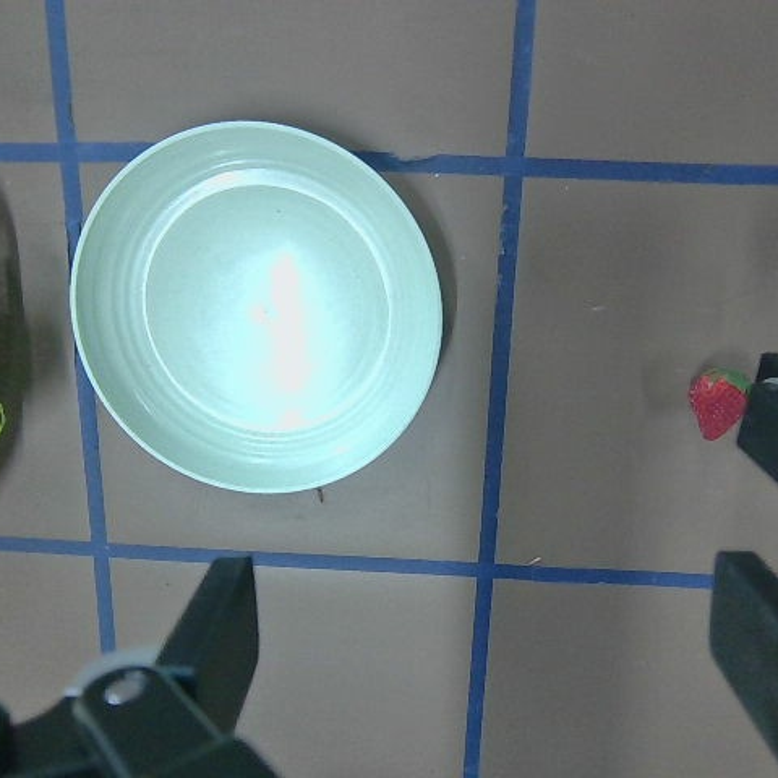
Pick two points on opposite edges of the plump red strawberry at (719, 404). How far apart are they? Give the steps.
Real size ~ 3.5 cm
Opposite edges: (719, 370), (719, 435)
Size in pixels = 435 - 370 = 65 px
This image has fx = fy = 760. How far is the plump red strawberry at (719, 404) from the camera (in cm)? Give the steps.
Depth = focal length * real size / size in pixels = 760 * 3.5 / 65 = 40.9 cm
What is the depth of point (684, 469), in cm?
44.1
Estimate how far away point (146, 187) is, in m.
0.391
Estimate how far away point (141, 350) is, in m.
0.423
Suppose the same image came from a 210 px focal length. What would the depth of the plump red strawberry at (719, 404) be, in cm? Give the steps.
Depth = focal length * real size / size in pixels = 210 * 3.5 / 65 = 11.3 cm
